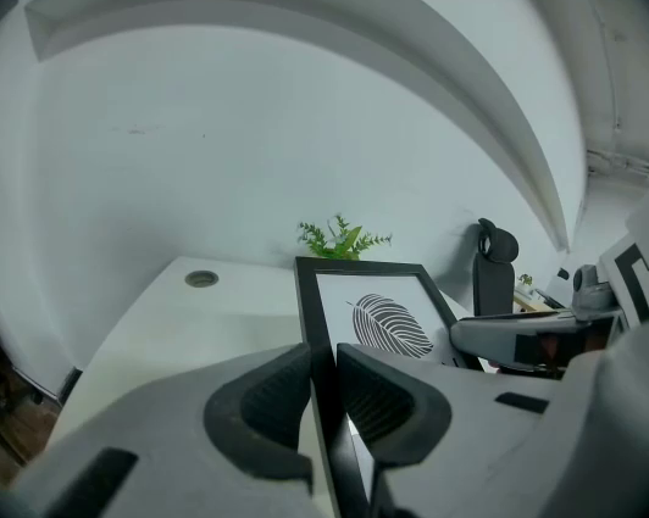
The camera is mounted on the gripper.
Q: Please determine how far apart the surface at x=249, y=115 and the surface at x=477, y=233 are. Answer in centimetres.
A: Roughly 97.6cm.
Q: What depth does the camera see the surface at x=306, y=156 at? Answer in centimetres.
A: Estimated at 39.9cm.
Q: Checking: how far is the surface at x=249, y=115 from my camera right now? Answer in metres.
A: That's 0.325m.
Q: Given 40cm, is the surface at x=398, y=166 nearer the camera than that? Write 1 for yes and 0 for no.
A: 0
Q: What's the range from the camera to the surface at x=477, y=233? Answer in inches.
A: I'd say 27.8in.
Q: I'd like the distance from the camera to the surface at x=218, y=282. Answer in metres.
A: I'd say 0.348m.
